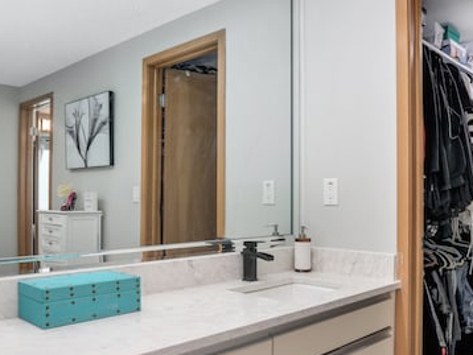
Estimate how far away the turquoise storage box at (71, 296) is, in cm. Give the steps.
Opposite edges: (17, 306), (141, 292)
True size ≈ 35.5 cm
Apparent size = sqrt((141 - 17)^2 + (306 - 292)^2) = 125 px
Focal length ≈ 460 px
Distance from the camera = focal length * true size / apparent size = 460 * 35.5 / 125 = 130.6 cm
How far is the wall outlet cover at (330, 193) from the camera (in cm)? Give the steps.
Opposite edges: (330, 177), (330, 206)
True size ≈ 13.5 cm
Apparent size = 206 - 177 = 29 px
Distance from the camera = focal length * true size / apparent size = 460 * 13.5 / 29 = 214.1 cm
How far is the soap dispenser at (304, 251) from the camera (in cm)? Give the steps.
Opposite edges: (303, 225), (303, 272)
True size ≈ 22.3 cm
Apparent size = 272 - 225 = 47 px
Distance from the camera = focal length * true size / apparent size = 460 * 22.3 / 47 = 218.3 cm
